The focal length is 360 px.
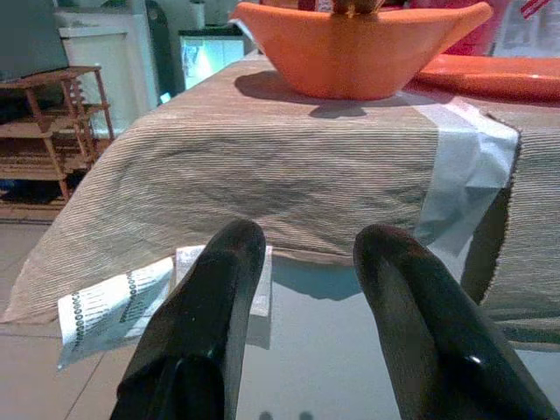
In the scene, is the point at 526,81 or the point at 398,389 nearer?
the point at 398,389

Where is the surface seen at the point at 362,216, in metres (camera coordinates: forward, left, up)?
(0.233, -0.051, -0.004)

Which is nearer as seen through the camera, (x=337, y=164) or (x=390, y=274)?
(x=390, y=274)

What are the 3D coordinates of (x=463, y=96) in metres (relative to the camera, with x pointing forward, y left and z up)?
(0.295, -0.150, 0.095)

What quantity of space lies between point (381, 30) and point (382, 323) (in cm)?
18.8

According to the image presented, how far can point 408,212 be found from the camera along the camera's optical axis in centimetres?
23.5

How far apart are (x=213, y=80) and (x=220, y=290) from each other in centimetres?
31.5

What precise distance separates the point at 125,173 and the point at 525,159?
24.7 centimetres

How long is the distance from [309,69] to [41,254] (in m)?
0.223

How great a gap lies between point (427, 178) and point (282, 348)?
0.219m

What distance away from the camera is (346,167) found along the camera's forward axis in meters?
0.221

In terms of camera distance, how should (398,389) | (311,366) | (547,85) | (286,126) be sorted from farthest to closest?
(311,366), (547,85), (286,126), (398,389)

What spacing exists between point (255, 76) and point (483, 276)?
0.283 metres

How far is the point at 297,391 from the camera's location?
38.0 cm

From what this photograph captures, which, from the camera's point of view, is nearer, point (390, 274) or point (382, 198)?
point (390, 274)

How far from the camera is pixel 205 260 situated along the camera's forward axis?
76 mm

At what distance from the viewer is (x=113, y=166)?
219 mm

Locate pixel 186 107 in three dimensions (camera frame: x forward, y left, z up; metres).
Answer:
(0.250, 0.070, 0.073)

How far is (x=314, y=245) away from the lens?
9.87 inches

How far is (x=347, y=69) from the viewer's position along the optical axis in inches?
9.66

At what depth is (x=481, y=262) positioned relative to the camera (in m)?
0.256

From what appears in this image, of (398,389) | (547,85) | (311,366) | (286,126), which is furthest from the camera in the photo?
(311,366)

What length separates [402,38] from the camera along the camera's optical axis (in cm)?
22.0
